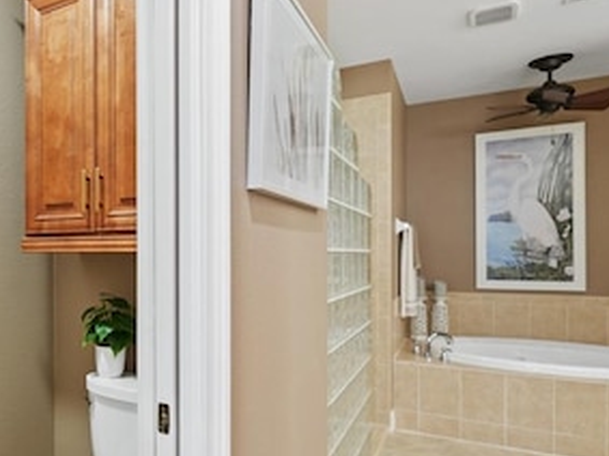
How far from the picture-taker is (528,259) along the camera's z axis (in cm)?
447

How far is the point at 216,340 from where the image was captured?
938 mm

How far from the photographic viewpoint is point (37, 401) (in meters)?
1.91

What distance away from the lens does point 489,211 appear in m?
4.49

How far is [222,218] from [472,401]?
2990 mm

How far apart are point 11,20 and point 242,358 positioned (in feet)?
5.42

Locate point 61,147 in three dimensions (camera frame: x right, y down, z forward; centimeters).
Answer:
(-84, -28, 167)

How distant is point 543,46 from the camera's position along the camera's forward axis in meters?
3.64

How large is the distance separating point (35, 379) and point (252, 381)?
1300 millimetres

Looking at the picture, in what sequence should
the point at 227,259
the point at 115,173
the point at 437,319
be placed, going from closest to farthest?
the point at 227,259 < the point at 115,173 < the point at 437,319

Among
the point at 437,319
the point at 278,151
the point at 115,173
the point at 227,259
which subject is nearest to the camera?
the point at 227,259

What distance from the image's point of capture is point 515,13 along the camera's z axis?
3.11 metres

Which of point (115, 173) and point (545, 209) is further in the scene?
point (545, 209)

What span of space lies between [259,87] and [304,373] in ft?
2.63

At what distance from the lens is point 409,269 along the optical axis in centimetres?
376

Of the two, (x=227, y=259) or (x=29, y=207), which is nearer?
(x=227, y=259)

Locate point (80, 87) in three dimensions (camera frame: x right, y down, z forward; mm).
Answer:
(-756, -476, 1655)

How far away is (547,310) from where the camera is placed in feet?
14.6

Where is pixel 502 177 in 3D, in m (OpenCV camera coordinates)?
(1.34, -0.35, 4.48)

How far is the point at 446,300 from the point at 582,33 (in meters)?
1.94

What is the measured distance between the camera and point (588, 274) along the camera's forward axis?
174 inches

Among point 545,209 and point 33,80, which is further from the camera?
point 545,209

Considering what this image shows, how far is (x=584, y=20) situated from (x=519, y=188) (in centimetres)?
139
